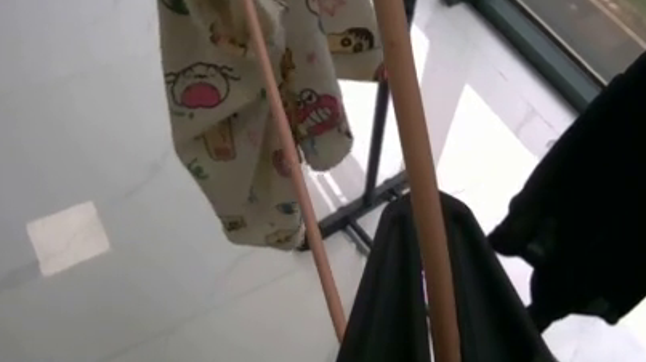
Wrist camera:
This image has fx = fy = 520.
**What's the depth to pixel (531, 88)? Tell me briefly.**
It's about 1.52 meters away.

**How far into the scene is pixel (76, 13), counting from the camera? Tell me briefly.**
1.59 meters, roughly.

**I'd like the distance from the camera to pixel (5, 79). Tell me briefly.**
I'd estimate 1.44 meters.

**Between pixel (5, 79) and pixel (491, 28), what's the distance? Tell me briefly.**
roughly 1.40 meters

